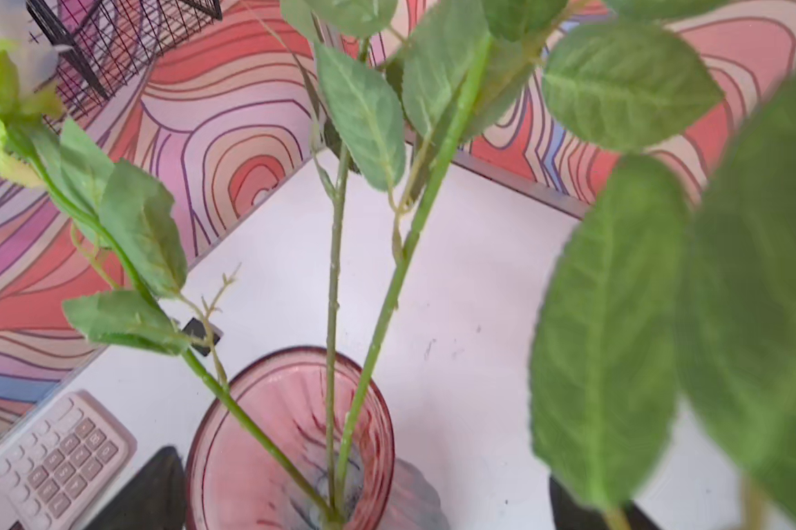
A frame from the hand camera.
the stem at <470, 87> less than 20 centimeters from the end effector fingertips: Yes.
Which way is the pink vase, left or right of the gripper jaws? Should be left.
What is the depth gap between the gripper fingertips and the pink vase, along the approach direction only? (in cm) It's 7.2 centimeters.
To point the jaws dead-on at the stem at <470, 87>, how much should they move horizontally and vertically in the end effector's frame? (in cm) Move 3.6 centimeters to the right and 5.4 centimeters up.
